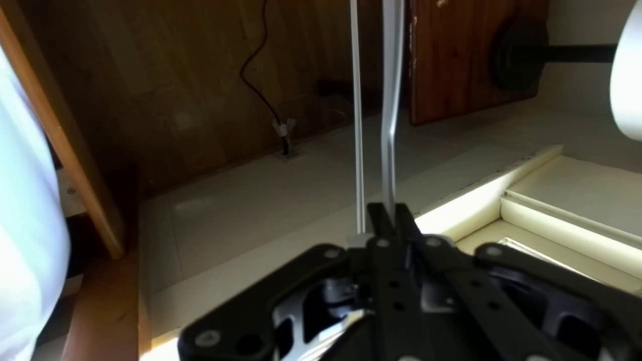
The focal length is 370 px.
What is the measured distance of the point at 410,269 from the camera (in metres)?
0.11

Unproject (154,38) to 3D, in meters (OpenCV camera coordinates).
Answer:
(-0.439, -0.377, 0.958)

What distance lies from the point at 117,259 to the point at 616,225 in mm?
728

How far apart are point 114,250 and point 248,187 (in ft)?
1.42

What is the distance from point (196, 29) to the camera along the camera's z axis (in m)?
0.99

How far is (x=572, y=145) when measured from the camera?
0.74m

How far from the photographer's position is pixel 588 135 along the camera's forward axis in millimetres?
772

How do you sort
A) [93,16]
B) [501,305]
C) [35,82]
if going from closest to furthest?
1. [501,305]
2. [35,82]
3. [93,16]

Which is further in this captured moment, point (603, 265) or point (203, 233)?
point (203, 233)

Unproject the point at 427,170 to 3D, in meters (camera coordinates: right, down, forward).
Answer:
(0.219, -0.027, 0.777)

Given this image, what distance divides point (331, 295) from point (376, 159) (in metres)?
0.79

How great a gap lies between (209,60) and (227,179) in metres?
0.34

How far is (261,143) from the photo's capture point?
3.795ft

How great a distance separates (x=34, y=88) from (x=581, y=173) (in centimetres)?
82.3

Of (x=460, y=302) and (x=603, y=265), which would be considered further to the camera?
(x=603, y=265)

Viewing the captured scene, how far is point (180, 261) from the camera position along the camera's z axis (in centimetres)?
67.2

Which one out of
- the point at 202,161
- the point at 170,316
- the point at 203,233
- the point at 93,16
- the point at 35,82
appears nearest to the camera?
the point at 35,82

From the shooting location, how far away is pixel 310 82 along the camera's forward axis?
1163mm

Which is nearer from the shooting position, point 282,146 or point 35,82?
point 35,82

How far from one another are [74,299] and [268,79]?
78.4 cm

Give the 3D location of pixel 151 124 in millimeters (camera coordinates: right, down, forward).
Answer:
(-473, -162, 1014)

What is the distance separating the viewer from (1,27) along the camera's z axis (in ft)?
1.33

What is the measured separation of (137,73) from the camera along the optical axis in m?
0.96
